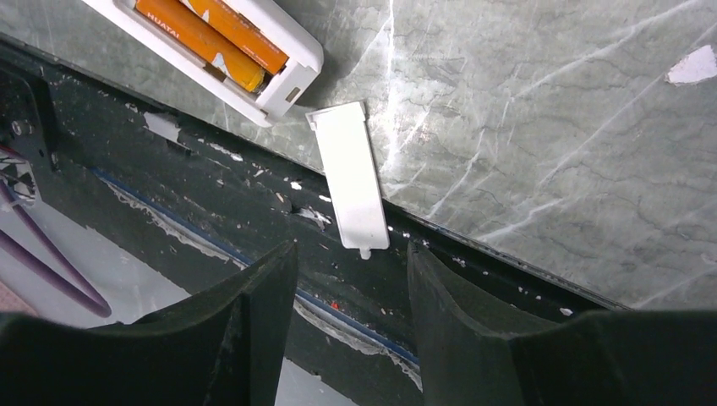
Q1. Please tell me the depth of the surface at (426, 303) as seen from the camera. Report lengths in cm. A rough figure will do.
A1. In camera coordinates, the surface at (426, 303) has a depth of 10 centimetres.

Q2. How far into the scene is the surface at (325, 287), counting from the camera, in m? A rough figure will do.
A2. From the viewpoint of this photo, the surface at (325, 287) is 0.19 metres away.

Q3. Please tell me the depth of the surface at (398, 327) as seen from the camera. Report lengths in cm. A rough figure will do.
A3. The estimated depth of the surface at (398, 327) from the camera is 17 centimetres.

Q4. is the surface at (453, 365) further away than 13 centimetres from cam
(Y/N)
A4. N.

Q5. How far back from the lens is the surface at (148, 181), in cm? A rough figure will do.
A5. Looking through the camera, the surface at (148, 181) is about 23 centimetres away.

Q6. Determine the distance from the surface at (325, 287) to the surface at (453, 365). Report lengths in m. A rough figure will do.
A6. Between the surface at (325, 287) and the surface at (453, 365), the distance is 0.12 metres.

